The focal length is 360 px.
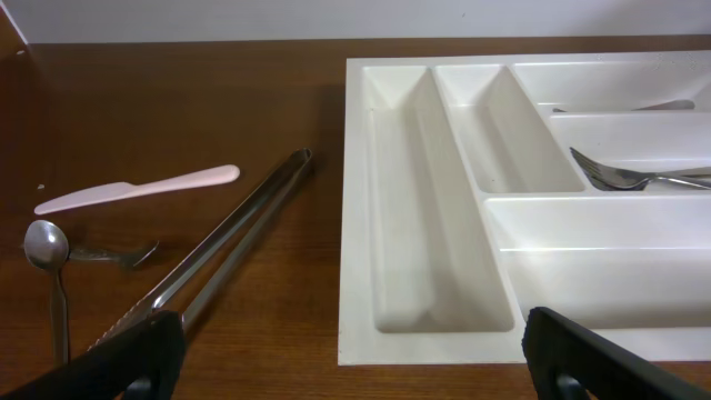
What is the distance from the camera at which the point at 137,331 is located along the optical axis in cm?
7.8

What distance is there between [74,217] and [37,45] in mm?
457

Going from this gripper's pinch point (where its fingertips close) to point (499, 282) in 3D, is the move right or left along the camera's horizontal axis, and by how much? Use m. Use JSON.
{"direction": "right", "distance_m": 0.082}

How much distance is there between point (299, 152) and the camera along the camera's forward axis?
35.9 centimetres

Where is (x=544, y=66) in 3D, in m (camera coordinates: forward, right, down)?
(0.387, 0.203, -0.146)

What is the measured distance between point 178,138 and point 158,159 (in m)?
0.036

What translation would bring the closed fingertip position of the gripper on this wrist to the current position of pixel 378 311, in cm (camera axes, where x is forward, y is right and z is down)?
(14.8, 1.5, 4.1)

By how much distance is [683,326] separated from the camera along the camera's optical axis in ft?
0.763

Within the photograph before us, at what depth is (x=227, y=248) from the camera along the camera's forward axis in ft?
0.922

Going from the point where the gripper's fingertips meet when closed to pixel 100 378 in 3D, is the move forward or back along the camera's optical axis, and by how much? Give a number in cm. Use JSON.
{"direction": "back", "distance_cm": 2.9}

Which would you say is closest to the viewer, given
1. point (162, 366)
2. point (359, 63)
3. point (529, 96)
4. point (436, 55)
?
point (162, 366)

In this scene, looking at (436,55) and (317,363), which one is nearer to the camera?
(317,363)

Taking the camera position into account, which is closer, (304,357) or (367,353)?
(367,353)

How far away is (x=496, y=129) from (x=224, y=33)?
435 mm

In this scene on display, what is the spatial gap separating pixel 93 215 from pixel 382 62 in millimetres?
315

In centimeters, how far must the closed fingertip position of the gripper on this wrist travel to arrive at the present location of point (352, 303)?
10.3

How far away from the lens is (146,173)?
34.7 centimetres

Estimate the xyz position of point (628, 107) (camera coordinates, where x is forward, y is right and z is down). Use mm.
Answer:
(414, 315, -109)

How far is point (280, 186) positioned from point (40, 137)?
29.4cm

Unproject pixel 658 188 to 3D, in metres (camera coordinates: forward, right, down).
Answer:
(0.319, 0.269, -0.011)

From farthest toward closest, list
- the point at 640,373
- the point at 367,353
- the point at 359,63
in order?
1. the point at 359,63
2. the point at 367,353
3. the point at 640,373

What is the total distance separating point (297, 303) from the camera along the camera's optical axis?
0.248 m

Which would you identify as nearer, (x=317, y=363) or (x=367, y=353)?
(x=367, y=353)

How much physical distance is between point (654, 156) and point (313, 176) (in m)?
0.331

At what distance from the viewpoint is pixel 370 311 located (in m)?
0.193

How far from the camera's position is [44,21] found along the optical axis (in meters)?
0.548

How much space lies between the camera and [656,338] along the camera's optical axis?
7.10 inches
